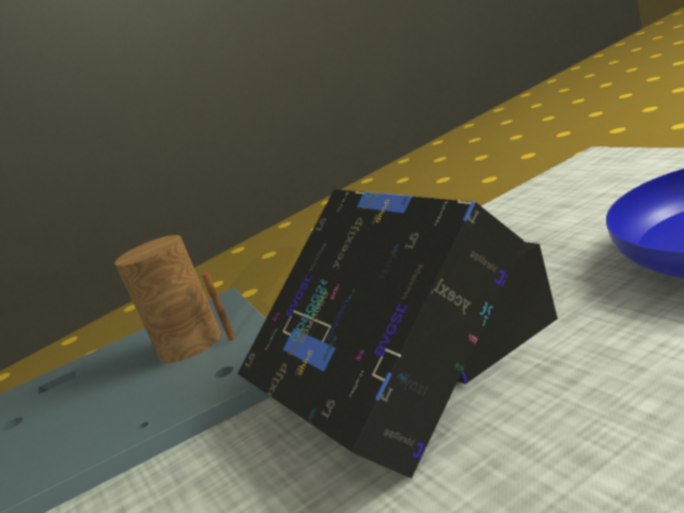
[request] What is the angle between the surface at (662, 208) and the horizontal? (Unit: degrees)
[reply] 44°.
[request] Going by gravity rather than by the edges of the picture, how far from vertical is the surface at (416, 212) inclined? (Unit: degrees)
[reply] 53°.
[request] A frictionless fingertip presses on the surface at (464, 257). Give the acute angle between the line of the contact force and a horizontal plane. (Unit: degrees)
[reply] 0°.
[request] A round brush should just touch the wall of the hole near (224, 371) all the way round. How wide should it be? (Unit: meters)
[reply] 0.011 m.
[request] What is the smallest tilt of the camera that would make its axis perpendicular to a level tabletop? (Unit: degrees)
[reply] 71°.
